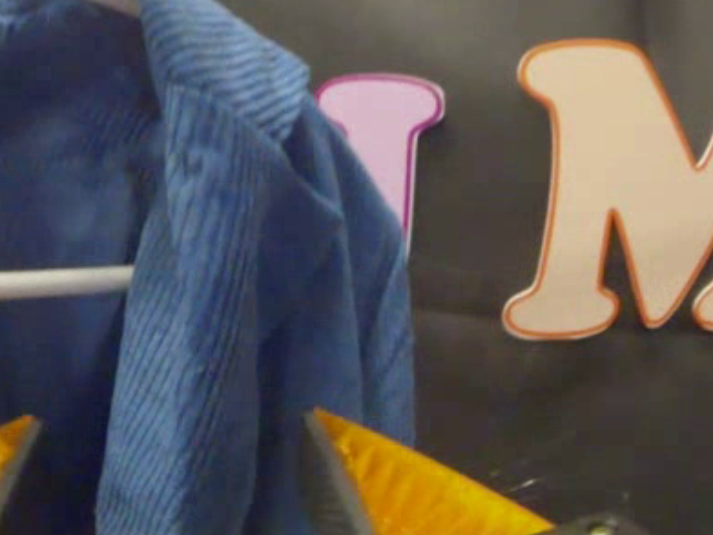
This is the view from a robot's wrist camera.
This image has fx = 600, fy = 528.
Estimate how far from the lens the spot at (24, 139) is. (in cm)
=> Roughly 13.4 cm from the viewpoint.
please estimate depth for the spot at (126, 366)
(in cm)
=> It's 14.6 cm away.
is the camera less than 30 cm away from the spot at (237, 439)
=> yes
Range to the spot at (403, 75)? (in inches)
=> Depth: 20.4 in.
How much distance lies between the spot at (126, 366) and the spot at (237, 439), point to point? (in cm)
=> Roughly 4.1 cm in a straight line.
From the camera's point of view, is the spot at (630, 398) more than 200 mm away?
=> yes
